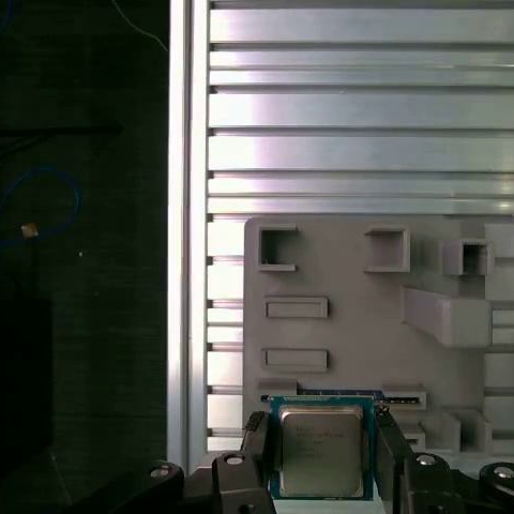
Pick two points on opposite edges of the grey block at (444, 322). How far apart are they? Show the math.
Real span ≈ 2.8 cm
Opposite edges: (441, 344), (449, 296)
Span in pixels = √((449 − 441)² + (344 − 296)²) = 49 px
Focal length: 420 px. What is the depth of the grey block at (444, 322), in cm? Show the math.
Distance from the camera = focal length × real span / span in pixels = 420 × 2.8 / 49 = 24.0 cm
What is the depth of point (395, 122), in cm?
39.0
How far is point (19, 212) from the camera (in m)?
1.25
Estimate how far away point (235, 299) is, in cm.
39.3
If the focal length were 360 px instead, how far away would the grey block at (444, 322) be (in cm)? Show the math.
Distance from the camera = focal length × real span / span in pixels = 360 × 2.8 / 49 = 20.6 cm
